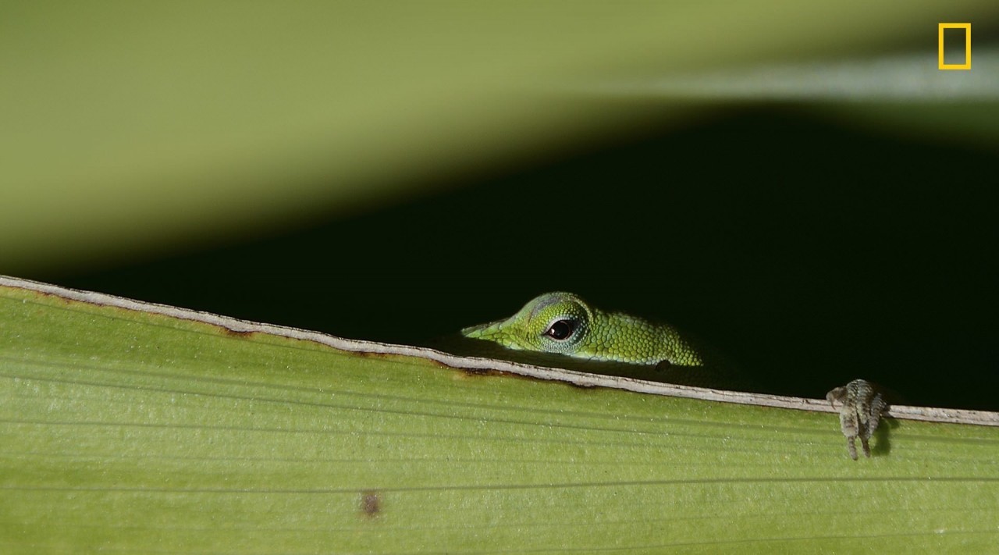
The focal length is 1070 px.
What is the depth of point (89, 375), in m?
0.060
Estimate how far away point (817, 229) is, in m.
0.092
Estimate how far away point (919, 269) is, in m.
0.095
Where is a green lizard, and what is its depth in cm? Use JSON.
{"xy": [648, 349], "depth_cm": 11.2}
